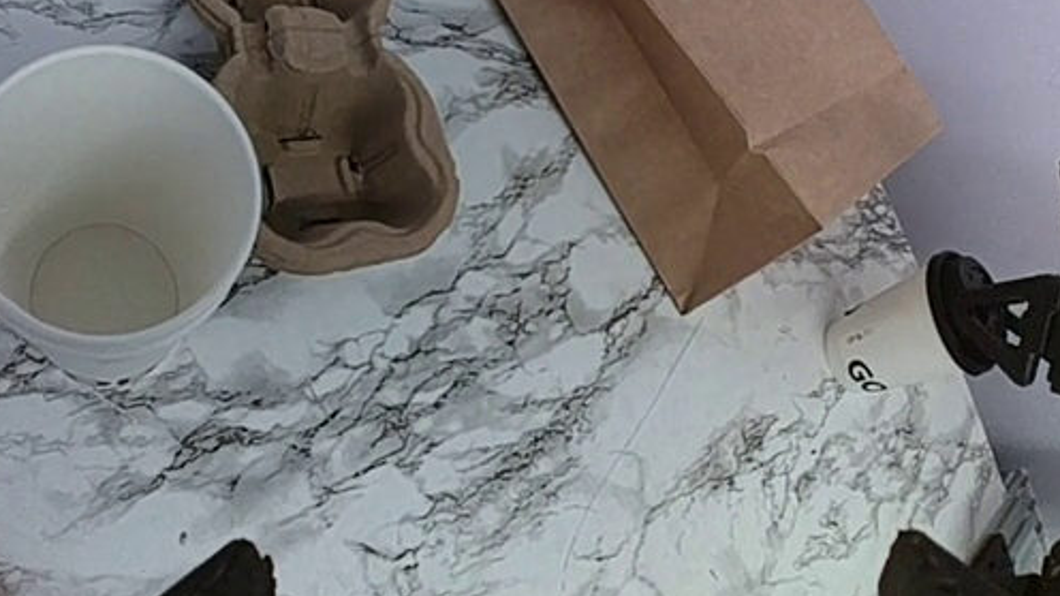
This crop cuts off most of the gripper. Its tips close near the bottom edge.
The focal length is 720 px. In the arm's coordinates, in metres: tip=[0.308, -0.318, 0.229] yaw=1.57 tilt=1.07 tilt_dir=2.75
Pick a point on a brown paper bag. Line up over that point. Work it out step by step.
Brown paper bag: at (734, 90)
Where the gripper would land: (269, 567)
Offset right in the picture ≈ 0.180 m
Offset up in the picture ≈ 0.244 m
Picture right, in the arm's axes = (cos(yaw), sin(yaw)) = (cos(1.57), sin(1.57)) = (0.001, 1.000)
Picture up, in the arm's axes = (-sin(yaw), cos(yaw)) = (-1.000, 0.001)
Move = offset right × picture right + offset up × picture up = 0.180 × (0.001, 1.000) + 0.244 × (-1.000, 0.001) = (-0.244, 0.180) m
Target = tip + move = (0.308, -0.318) + (-0.244, 0.180) = (0.064, -0.138) m
Distance to move = √((-0.244)² + 0.180²) = 0.303 m
Lined up already (within 0.02 m)? 0.303 ≥ 0.02, so no
